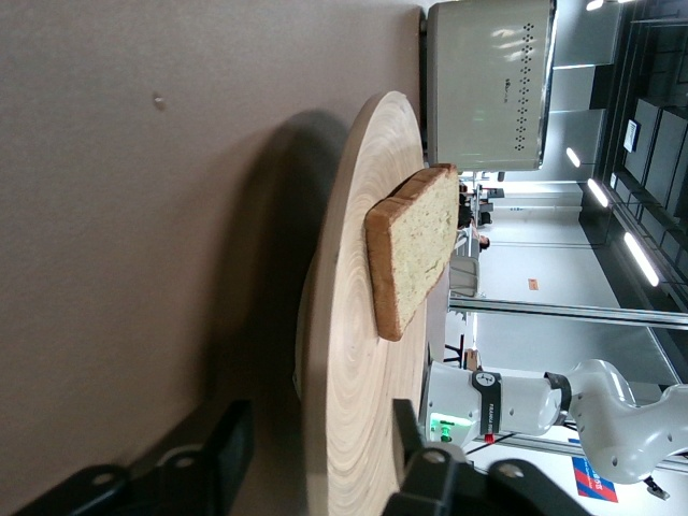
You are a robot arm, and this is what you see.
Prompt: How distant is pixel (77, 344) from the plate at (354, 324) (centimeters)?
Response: around 11.5 centimeters

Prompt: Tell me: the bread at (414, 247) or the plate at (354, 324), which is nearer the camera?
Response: the plate

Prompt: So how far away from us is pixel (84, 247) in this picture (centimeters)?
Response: around 10.4 centimeters

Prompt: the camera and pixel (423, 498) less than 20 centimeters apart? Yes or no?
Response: yes

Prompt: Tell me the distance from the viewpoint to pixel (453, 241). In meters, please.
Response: around 0.311 meters

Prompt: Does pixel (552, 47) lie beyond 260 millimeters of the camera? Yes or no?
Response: yes

